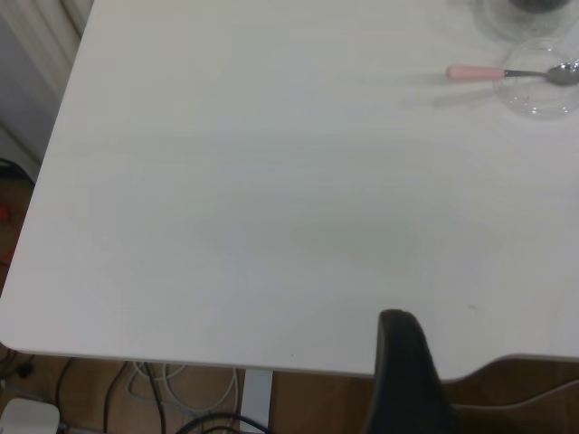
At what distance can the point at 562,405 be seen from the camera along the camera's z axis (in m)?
1.326

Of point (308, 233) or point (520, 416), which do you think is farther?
point (520, 416)

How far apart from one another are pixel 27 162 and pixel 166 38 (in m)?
0.791

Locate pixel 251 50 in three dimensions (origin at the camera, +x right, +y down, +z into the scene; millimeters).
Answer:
(-48, -187, 599)

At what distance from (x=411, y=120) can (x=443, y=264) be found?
151 millimetres

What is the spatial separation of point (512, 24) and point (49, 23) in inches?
25.19

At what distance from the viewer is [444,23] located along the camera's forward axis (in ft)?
1.935

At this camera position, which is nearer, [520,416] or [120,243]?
[120,243]

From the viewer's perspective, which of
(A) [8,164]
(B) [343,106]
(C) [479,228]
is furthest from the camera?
(A) [8,164]

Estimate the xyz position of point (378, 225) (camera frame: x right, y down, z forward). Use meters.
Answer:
(0.075, 0.002, 0.504)

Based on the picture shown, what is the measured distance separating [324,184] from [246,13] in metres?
0.235

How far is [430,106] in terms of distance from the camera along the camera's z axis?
1.805 feet

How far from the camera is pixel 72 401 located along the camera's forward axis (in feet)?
4.767

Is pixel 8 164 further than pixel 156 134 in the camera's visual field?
Yes

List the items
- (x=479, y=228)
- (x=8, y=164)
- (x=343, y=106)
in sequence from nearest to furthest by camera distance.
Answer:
(x=479, y=228)
(x=343, y=106)
(x=8, y=164)

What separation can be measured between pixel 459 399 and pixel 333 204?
1013 mm

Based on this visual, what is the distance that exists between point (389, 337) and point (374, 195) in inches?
16.27

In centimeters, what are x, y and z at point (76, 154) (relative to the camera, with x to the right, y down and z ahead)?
(-22.1, -7.0, 56.4)

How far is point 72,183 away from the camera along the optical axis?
0.550m

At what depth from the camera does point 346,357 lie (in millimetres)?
458

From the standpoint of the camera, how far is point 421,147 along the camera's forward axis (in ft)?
1.746

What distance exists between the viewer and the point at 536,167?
0.513 m

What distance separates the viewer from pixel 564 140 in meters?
0.521
